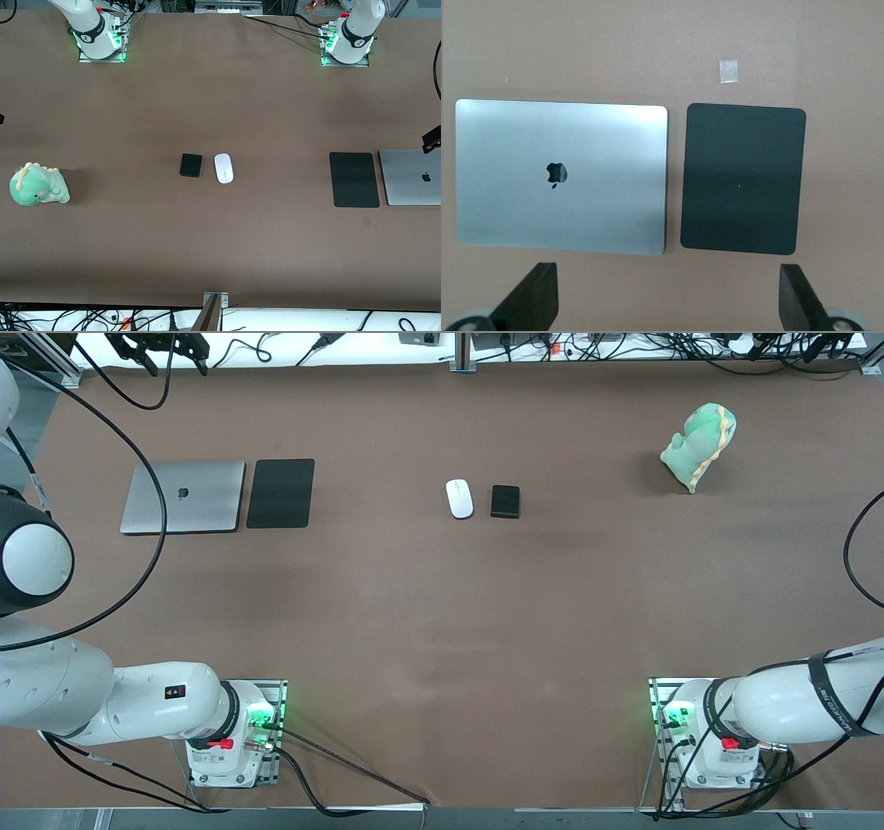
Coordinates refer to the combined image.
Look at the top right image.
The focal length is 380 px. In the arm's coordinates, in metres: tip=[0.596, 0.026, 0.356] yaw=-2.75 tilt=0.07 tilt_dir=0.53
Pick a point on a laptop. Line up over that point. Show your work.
Laptop: at (561, 176)
Where the gripper would land: (703, 149)
Offset right in the picture ≈ -0.199 m
Offset up in the picture ≈ -0.035 m
Picture right, in the arm's axes = (cos(yaw), sin(yaw)) = (cos(-2.75), sin(-2.75)) = (-0.924, -0.382)
Picture up, in the arm's axes = (-sin(yaw), cos(yaw)) = (0.382, -0.924)
Move = offset right × picture right + offset up × picture up = -0.199 × (-0.924, -0.382) + (-0.035) × (0.382, -0.924) = (0.171, 0.108) m
New position = tip + move = (0.596, 0.026) + (0.171, 0.108) = (0.767, 0.134) m
Distance to move = √(0.171² + 0.108²) = 0.202 m
Lined up to begin with (within 0.02 m)? 0.202 ≥ 0.02, so no
